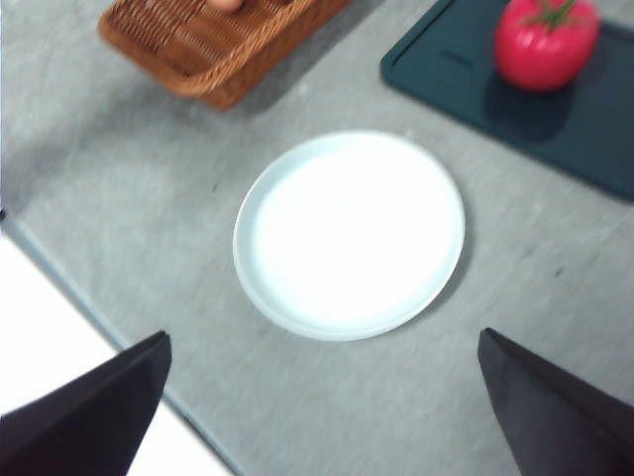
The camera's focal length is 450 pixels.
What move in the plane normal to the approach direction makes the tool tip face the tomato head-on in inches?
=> 6.7 right, 3.4 up
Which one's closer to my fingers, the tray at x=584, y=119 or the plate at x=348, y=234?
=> plate
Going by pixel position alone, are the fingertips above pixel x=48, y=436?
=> yes
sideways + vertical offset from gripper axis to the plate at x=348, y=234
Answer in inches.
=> 0.7 right, 2.4 down
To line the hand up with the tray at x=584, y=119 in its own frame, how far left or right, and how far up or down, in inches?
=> 8.5 right, 1.1 up
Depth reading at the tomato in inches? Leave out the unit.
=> 13.5
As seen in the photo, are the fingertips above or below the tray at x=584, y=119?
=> below
